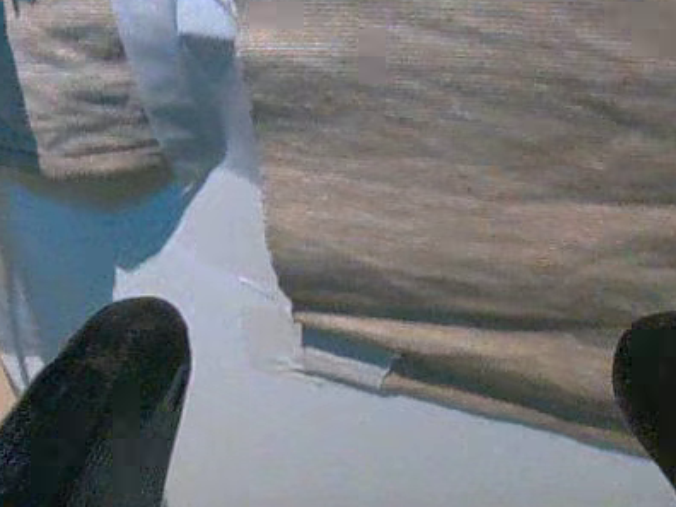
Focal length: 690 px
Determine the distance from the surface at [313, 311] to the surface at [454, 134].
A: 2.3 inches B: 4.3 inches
B
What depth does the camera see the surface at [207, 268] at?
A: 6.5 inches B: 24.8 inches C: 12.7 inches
C
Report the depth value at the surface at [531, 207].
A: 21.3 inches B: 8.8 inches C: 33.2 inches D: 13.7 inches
B
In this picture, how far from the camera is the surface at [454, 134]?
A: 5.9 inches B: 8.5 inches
B
